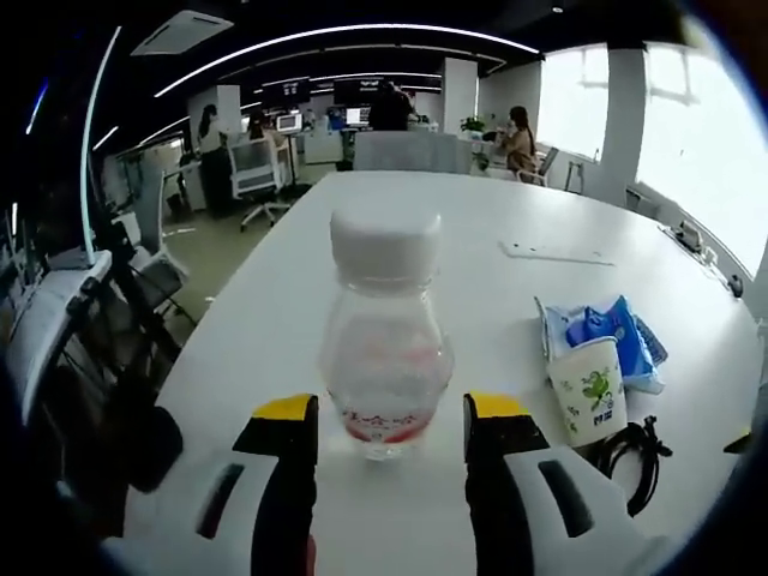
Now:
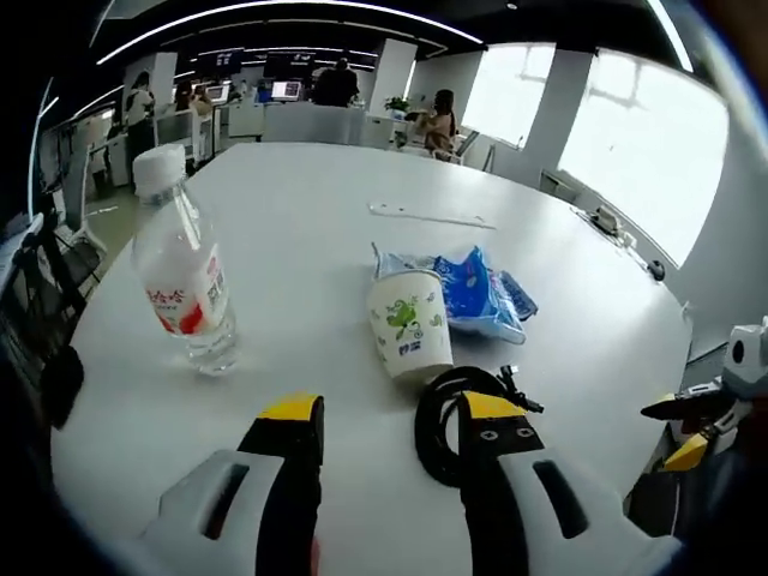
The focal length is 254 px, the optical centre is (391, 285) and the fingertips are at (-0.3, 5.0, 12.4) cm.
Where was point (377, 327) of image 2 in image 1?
[567, 397]
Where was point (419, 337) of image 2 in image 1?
[611, 407]
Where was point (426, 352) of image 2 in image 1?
[615, 420]
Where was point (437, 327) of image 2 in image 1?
[621, 394]
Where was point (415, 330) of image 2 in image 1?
[608, 400]
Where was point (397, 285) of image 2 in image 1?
[590, 355]
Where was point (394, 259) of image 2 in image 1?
[552, 313]
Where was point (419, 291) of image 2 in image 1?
[609, 360]
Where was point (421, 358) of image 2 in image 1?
[611, 426]
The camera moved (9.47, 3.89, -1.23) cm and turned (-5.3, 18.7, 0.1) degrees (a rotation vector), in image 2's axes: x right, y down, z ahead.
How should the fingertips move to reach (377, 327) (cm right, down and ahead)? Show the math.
Same point in image 1: (567, 397)
Lens distortion: too large to triangulate
Depth ≈ 20.6 cm
Right of the camera = (x − centre x) × depth / focal length = (377 − 391) × 20.6 / 254 = -1.1 cm
Down from the camera = (y − centre y) × depth / focal length = (327 − 285) × 20.6 / 254 = 3.4 cm
From the fingertips = (right, down, depth) − fingertips = (-1.1, 3.4, 20.6) − (-0.3, 5.0, 12.4) = (-0.8, -1.6, 8.2) cm
Between the fingers? no
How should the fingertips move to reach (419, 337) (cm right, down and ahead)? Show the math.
Same point in image 1: (611, 407)
Lens distortion: too large to triangulate
Depth ≈ 18.3 cm
Right of the camera = (x − centre x) × depth / focal length = (419 − 391) × 18.3 / 254 = 2.0 cm
Down from the camera = (y − centre y) × depth / focal length = (337 − 285) × 18.3 / 254 = 3.7 cm
From the fingertips = (right, down, depth) − fingertips = (2.0, 3.7, 18.3) − (-0.3, 5.0, 12.4) = (2.3, -1.3, 5.9) cm
Between the fingers? no
